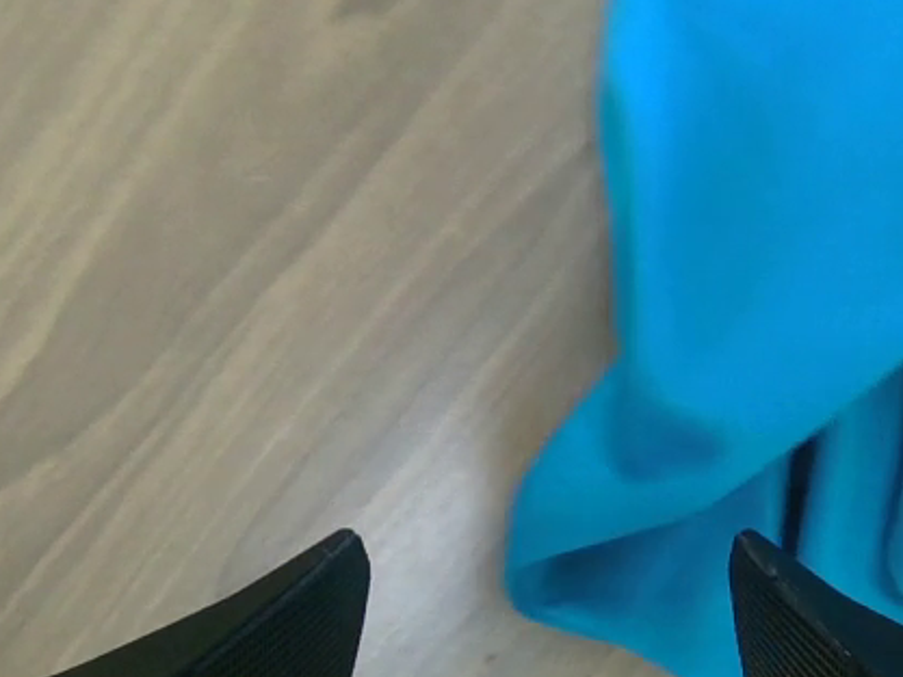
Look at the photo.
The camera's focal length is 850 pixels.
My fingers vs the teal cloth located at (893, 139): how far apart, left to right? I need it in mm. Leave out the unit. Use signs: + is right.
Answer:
64
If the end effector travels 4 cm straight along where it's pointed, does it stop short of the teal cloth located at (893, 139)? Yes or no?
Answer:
Yes
